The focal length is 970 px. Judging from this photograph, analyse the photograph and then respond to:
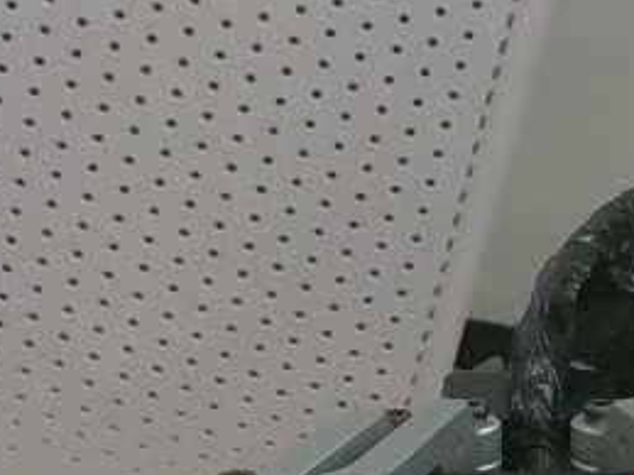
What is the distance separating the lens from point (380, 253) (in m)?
0.512

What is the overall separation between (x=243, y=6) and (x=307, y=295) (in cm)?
15.4

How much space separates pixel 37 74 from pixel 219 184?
102 millimetres

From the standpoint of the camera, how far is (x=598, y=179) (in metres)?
0.986

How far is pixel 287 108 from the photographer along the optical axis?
0.490m

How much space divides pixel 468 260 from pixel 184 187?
156mm

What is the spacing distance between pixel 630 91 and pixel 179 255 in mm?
607

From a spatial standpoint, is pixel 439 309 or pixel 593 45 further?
pixel 593 45

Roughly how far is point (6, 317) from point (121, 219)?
81mm

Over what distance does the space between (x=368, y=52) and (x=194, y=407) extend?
0.216 meters

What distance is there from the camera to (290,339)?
531 mm

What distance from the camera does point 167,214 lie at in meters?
0.512

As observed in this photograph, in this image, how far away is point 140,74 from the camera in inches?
19.29

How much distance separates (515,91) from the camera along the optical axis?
496 mm

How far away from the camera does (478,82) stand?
481mm

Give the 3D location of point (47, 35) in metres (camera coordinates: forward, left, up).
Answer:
(0.487, 0.129, 0.099)

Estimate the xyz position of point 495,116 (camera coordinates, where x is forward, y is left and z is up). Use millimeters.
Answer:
(493, -93, 63)

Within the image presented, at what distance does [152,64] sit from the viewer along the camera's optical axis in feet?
1.601

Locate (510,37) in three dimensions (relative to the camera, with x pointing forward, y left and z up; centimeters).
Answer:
(47.7, -9.8, 10.2)
